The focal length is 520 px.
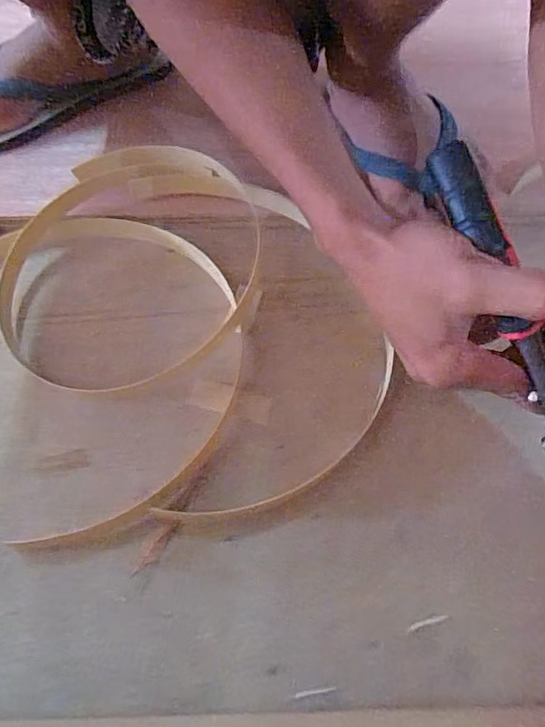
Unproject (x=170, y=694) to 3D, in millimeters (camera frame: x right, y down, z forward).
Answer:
(-54, 172, 289)

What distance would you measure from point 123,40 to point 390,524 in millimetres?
463

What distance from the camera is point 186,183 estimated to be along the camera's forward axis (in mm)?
433

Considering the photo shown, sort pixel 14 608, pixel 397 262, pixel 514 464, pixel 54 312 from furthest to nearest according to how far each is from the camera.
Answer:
pixel 54 312, pixel 514 464, pixel 14 608, pixel 397 262

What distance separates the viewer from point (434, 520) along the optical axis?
13.25 inches

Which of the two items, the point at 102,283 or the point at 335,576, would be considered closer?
the point at 335,576

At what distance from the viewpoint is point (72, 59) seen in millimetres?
472

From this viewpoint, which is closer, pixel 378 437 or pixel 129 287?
pixel 378 437

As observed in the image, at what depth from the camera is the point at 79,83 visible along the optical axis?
48.2 centimetres

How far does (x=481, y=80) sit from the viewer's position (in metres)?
0.53

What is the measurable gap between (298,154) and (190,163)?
170 mm

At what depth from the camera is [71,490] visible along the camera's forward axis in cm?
34.4

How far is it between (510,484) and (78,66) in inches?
20.17

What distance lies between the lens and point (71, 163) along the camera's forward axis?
0.49m

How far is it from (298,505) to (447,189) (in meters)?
0.21

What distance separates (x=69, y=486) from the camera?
345mm

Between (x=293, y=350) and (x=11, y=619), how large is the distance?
242 millimetres

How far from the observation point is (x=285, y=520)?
1.088 feet

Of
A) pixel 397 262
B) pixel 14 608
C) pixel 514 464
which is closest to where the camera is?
pixel 397 262

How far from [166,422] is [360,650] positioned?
7.04 inches

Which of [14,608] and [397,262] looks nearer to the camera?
[397,262]

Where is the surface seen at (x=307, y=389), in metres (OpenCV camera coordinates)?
(0.025, 0.019, 0.382)

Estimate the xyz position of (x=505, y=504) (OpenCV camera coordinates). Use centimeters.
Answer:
(14.7, 8.8, 33.9)
